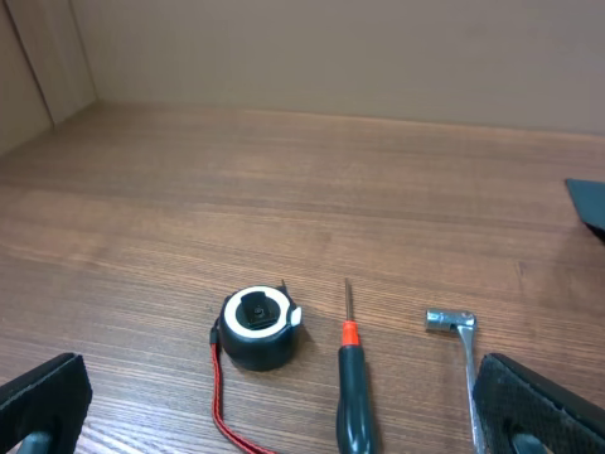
how far ahead of the gripper tips is the screwdriver along its axis
(Unit: cm) Reply in plain English.
It's 7.8 cm.
If I want the jaws centered on the screwdriver vertically in the wrist view, how far up or down do I go? (Unit: cm) Reply in plain English.
Around 12.6 cm down, I think.
Sideways, where's the screwdriver compared to the fingertips? (Unit: cm) Reply in plain English.
Probably 3.8 cm to the right.
